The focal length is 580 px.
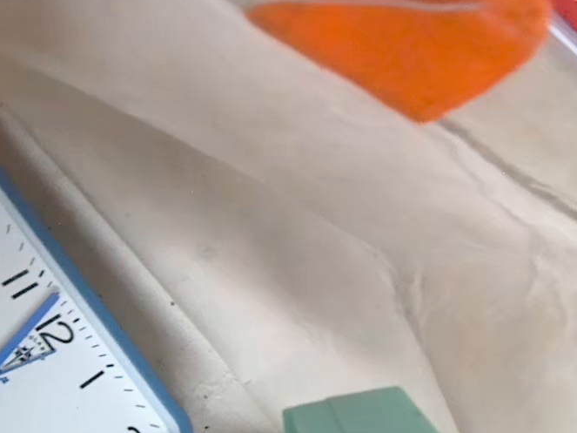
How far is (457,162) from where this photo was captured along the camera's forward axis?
13.5 cm

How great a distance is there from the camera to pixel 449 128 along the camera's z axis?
122mm

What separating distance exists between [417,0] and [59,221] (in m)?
0.230

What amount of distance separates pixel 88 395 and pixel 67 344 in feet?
0.071

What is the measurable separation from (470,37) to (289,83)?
0.039 meters

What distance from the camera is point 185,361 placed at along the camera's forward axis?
296 mm

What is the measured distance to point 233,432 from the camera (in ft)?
0.971

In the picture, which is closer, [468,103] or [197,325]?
[468,103]

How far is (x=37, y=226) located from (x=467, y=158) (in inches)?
7.74

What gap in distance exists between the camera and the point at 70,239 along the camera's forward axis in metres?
0.289

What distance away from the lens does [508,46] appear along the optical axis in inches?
3.82

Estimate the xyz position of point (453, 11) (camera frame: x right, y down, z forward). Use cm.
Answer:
(2.7, -3.0, 9.4)

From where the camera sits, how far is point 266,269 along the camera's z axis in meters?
0.268

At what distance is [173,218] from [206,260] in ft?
0.072

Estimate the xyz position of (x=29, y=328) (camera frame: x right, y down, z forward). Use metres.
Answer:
(-0.100, 0.044, 0.259)

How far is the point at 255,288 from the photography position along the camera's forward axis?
0.896ft

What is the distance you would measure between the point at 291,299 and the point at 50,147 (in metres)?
0.119

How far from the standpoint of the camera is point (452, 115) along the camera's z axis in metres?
0.117

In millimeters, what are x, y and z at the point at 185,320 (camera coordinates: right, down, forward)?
(-46, 48, 296)
